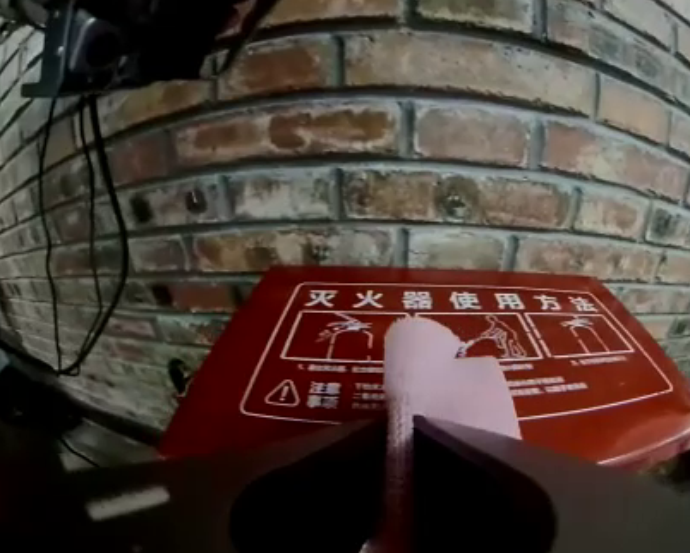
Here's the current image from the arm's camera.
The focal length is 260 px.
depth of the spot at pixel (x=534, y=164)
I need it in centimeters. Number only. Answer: 19.4
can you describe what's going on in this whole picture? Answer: a dark gripper is holding a pale pink piece of cloth over a red box printed with white chinese instructions for using a fire extinguisher. behind it is a weathered brick wall, with some black equipment and dangling cables on the left.
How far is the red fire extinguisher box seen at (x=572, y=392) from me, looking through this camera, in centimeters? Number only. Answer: 10.5
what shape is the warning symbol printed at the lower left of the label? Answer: a triangle with rounded corners
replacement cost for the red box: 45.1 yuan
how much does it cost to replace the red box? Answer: it costs 45.1 yuan to replace.
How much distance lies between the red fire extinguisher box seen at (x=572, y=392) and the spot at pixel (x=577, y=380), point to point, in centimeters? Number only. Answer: 1.1
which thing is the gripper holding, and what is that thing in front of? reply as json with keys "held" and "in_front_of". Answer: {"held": "pale pink cloth", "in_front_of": "red box with white chinese writing"}
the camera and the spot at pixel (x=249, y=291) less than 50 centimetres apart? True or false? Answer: true
